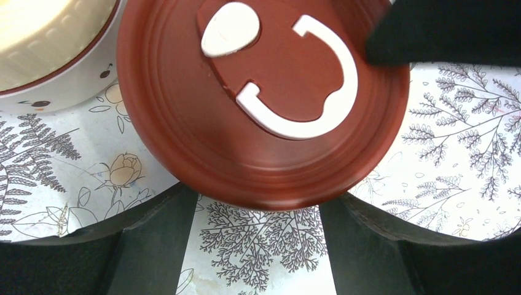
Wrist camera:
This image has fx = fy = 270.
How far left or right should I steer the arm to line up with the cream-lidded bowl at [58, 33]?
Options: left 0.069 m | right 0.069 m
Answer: left 0.069 m
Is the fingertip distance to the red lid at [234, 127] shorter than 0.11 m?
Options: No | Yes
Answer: Yes
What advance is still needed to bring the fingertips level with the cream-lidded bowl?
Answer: 0.008 m.
